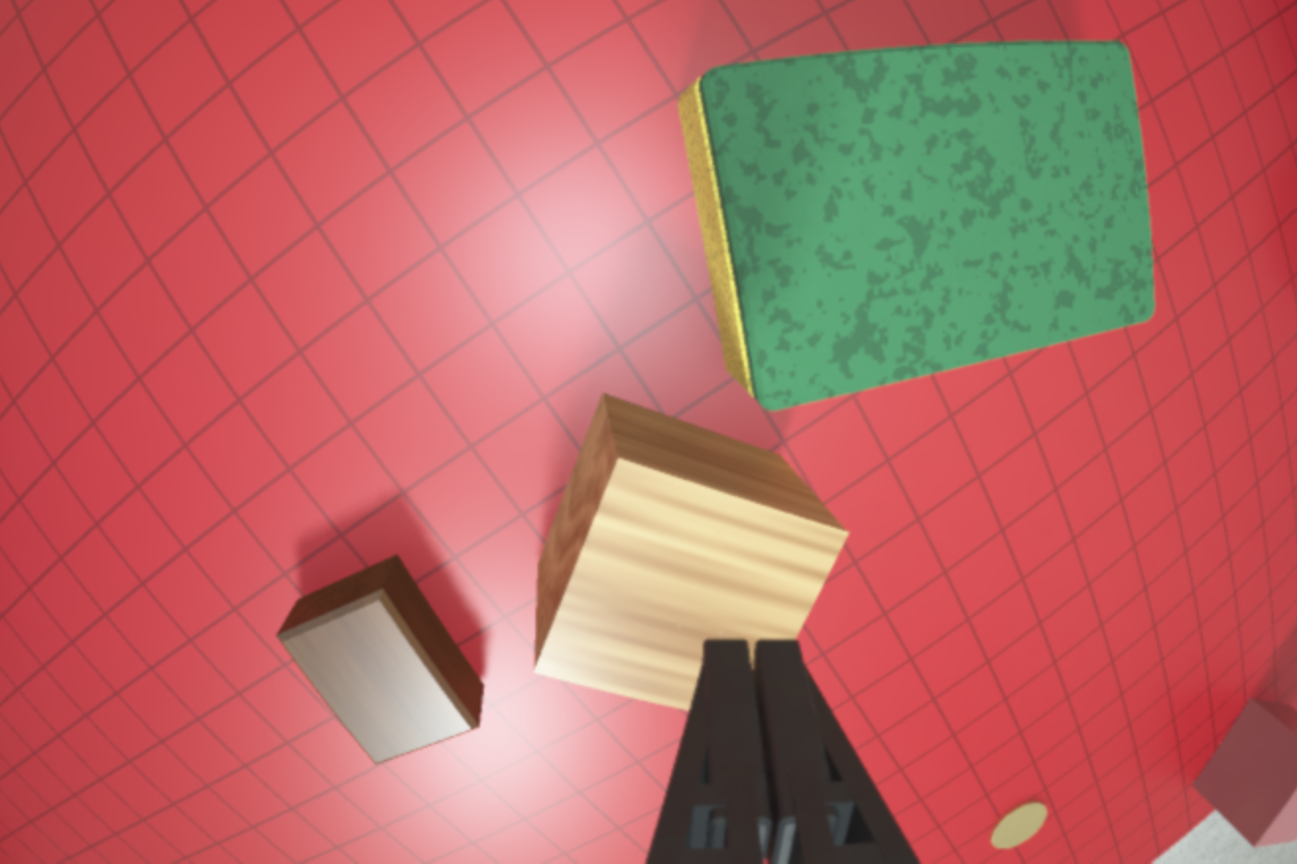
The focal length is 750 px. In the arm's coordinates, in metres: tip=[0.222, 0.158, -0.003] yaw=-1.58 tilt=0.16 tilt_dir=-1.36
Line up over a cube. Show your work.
Cube: at (674, 554)
Going straight down, the gripper lands at: (699, 553)
Offset right in the image ~ -0.004 m
Offset up in the image ~ 0.001 m
Image right, in the arm's axes = (cos(yaw), sin(yaw)) = (cos(-1.58), sin(-1.58)) = (-0.009, -1.000)
Image up, in the arm's axes = (-sin(yaw), cos(yaw)) = (1.000, -0.009)
Move = offset right * image right + offset up * image up = -0.004 * (-0.009, -1.000) + 0.001 * (1.000, -0.009) = (0.001, 0.004) m
Goal = tip + move = (0.222, 0.158) + (0.001, 0.004) = (0.223, 0.162) m
Distance to move = sqrt(0.001**2 + 0.004**2) = 0.004 m
Lined up before moving (within 0.02 m)? 0.004 < 0.02, so yes
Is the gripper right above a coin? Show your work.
Coin: at (1018, 823)
Going straight down, the gripper lands at: (699, 553)
Offset right in the image ~ 0.127 m
Offset up in the image ~ -0.140 m
Image right, in the arm's axes = (cos(yaw), sin(yaw)) = (cos(-1.58), sin(-1.58)) = (-0.009, -1.000)
Image up, in the arm's axes = (-sin(yaw), cos(yaw)) = (1.000, -0.009)
Move = offset right * image right + offset up * image up = 0.127 * (-0.009, -1.000) + (-0.140) * (1.000, -0.009) = (-0.141, -0.126) m
Goal = tip + move = (0.222, 0.158) + (-0.141, -0.126) = (0.081, 0.032) m
Distance to move = sqrt((-0.141)**2 + (-0.126)**2) = 0.189 m
Lined up (within 0.02 m)? 0.189 >= 0.02, so no
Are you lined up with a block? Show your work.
Block: at (384, 662)
Going straight down, the gripper lands at: (699, 553)
Offset right in the image ~ -0.062 m
Offset up in the image ~ -0.036 m
Image right, in the arm's axes = (cos(yaw), sin(yaw)) = (cos(-1.58), sin(-1.58)) = (-0.009, -1.000)
Image up, in the arm's axes = (-sin(yaw), cos(yaw)) = (1.000, -0.009)
Move = offset right * image right + offset up * image up = -0.062 * (-0.009, -1.000) + (-0.036) * (1.000, -0.009) = (-0.035, 0.062) m
Goal = tip + move = (0.222, 0.158) + (-0.035, 0.062) = (0.187, 0.220) m
Distance to move = sqrt((-0.035)**2 + 0.062**2) = 0.071 m
Lined up (within 0.02 m)? 0.071 >= 0.02, so no
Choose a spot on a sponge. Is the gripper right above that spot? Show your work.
Sponge: at (916, 209)
Going straight down, the gripper lands at: (699, 553)
Offset right in the image ~ 0.039 m
Offset up in the image ~ 0.057 m
Image right, in the arm's axes = (cos(yaw), sin(yaw)) = (cos(-1.58), sin(-1.58)) = (-0.009, -1.000)
Image up, in the arm's axes = (-sin(yaw), cos(yaw)) = (1.000, -0.009)
Move = offset right * image right + offset up * image up = 0.039 * (-0.009, -1.000) + 0.057 * (1.000, -0.009) = (0.057, -0.040) m
Goal = tip + move = (0.222, 0.158) + (0.057, -0.040) = (0.279, 0.118) m
Distance to move = sqrt(0.057**2 + (-0.040)**2) = 0.070 m
Lined up (within 0.02 m)? 0.070 >= 0.02, so no
